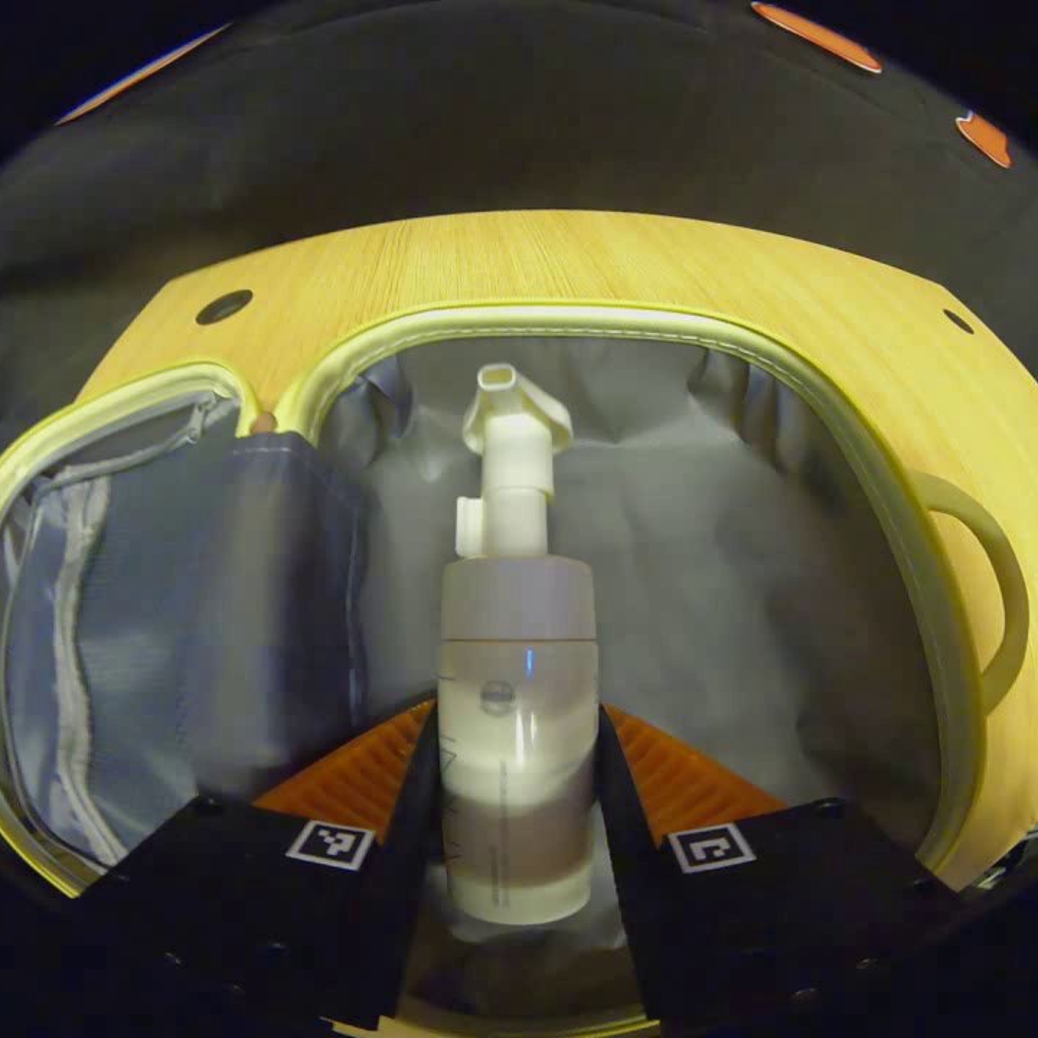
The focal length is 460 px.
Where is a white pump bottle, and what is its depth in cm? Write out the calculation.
Position in the image: (518, 650)
Edge pixels: (441, 643), (596, 643)
Span in the image = 596 − 441 = 155 px
Real span ≈ 4.3 cm
Depth = focal length × real span / span in the image = 460 × 4.3 / 155 = 12.8 cm
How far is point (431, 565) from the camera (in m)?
0.196
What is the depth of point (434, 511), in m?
0.208
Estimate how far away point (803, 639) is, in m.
0.181
